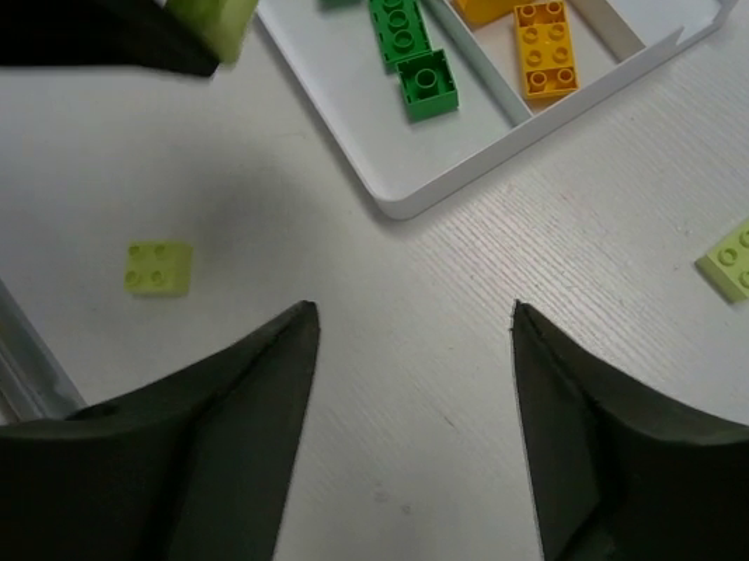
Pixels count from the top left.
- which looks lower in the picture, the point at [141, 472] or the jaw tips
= the point at [141, 472]
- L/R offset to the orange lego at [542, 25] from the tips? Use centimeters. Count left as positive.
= -6.9
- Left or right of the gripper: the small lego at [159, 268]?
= left
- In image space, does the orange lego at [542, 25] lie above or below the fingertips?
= above
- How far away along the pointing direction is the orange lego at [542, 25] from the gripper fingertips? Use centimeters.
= 24.5
